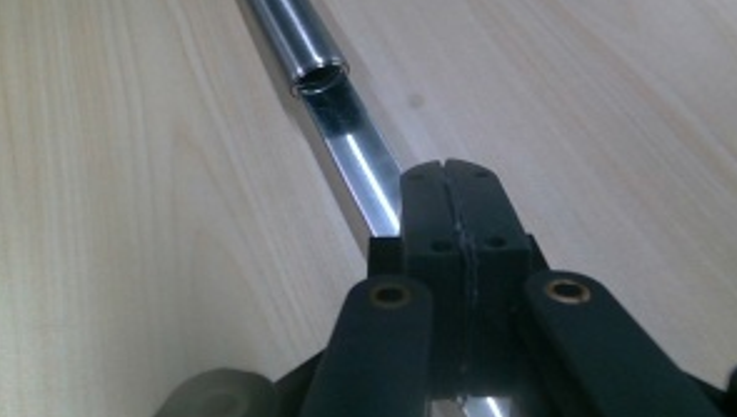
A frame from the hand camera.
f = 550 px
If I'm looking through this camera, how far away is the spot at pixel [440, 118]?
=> 18.0 centimeters.
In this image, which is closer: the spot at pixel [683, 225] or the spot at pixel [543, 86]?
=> The spot at pixel [683, 225].
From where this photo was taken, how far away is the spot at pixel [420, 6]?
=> 20.8 centimeters.
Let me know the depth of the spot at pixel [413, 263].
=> 8.4 centimeters.
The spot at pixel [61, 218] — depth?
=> 17.7 centimeters.
